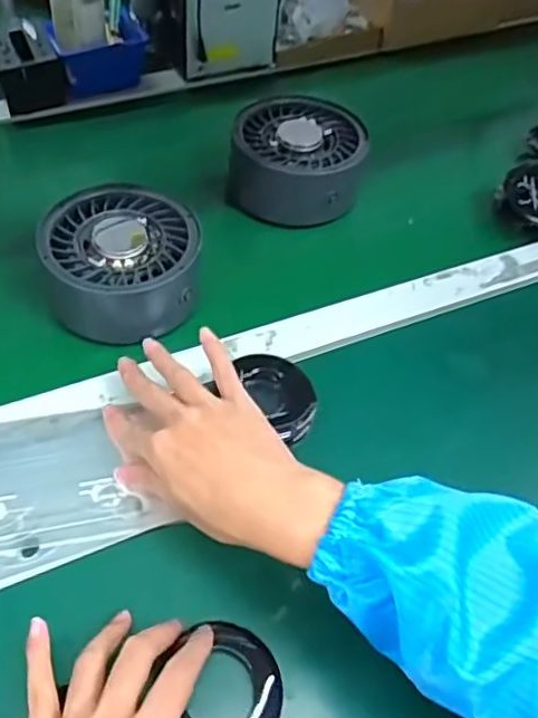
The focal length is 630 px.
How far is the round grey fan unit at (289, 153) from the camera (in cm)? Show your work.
Opposite edges: (228, 159), (367, 159)
Physical size ≈ 15.0 cm
Apparent size = 367 - 228 = 139 px
Distance = focal length × physical size / apparent size = 630 × 15.0 / 139 = 68.0 cm
